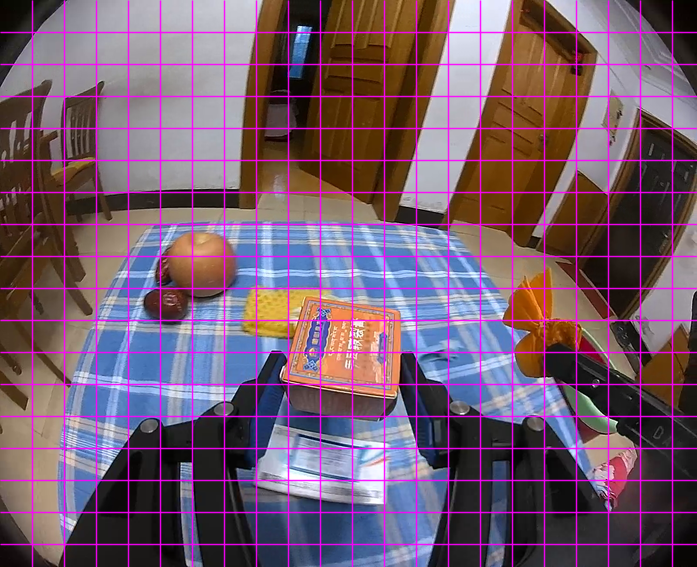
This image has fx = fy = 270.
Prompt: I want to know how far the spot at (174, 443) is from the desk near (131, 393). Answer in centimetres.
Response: The distance from the spot at (174, 443) to the desk near (131, 393) is 17.4 centimeters.

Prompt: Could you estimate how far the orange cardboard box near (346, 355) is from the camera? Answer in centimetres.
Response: The range from the camera to the orange cardboard box near (346, 355) is 10.8 centimeters.

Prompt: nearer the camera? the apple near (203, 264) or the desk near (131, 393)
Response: Of the apple near (203, 264) and the desk near (131, 393), the shallower in depth is the desk.

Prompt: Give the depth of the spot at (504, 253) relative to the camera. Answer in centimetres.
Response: The spot at (504, 253) is at a depth of 177.7 centimeters.

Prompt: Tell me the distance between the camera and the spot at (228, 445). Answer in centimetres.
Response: The range from the camera to the spot at (228, 445) is 6.3 centimeters.

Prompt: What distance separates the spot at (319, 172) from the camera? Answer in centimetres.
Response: The spot at (319, 172) appears at a camera distance of 204.4 centimeters.

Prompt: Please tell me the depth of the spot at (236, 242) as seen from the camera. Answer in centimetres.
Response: The estimated depth of the spot at (236, 242) from the camera is 34.2 centimeters.

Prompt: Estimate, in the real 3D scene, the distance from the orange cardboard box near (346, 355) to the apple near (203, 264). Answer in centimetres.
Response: The straight-line distance between the orange cardboard box near (346, 355) and the apple near (203, 264) is 19.0 centimeters.

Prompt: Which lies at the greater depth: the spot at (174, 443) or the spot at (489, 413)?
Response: Looking at the spot at (174, 443) and the spot at (489, 413), the one further back is the spot at (489, 413).

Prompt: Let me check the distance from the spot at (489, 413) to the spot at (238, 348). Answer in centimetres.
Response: The estimated distance from the spot at (238, 348) to the spot at (489, 413) is 25.1 centimeters.

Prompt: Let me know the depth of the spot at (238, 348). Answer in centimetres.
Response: Judging by eye, the spot at (238, 348) is 22.7 centimeters from the camera.

